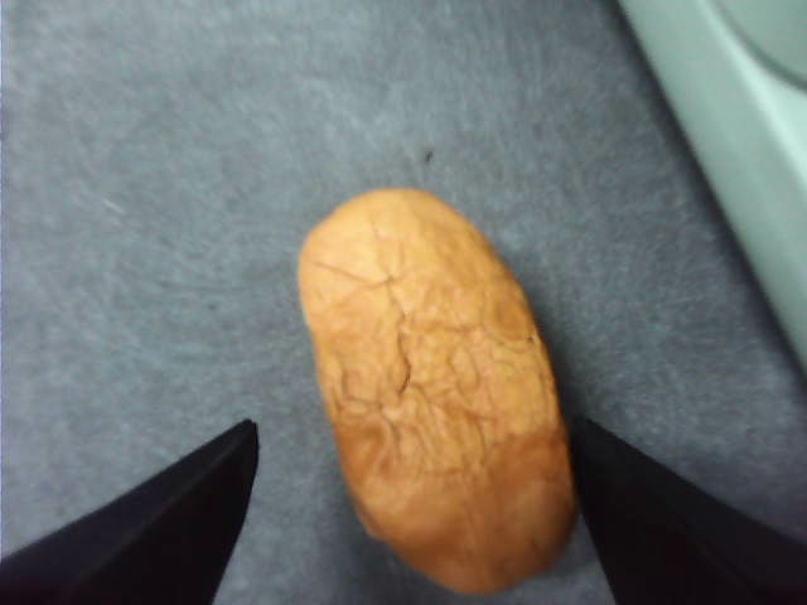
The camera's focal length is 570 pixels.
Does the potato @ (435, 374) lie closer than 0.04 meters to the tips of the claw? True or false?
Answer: true
